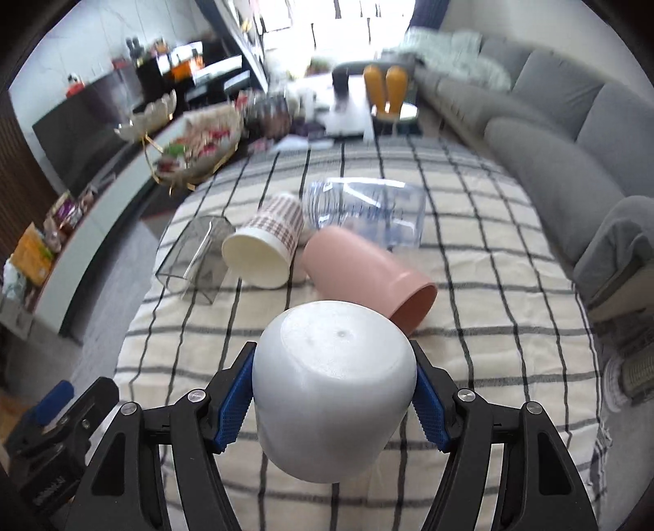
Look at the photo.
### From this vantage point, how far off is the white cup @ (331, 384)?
7.1 centimeters.

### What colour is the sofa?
Grey

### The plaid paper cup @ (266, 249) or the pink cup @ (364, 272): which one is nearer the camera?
The pink cup.

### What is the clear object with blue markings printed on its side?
It is a transparent measuring cup lying on its side.

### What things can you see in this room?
There are several cups on a checked cloth, a sofa with a throw, a television, a decorative bowl and a black gripper.

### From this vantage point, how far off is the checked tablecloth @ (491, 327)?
20.0 centimeters.

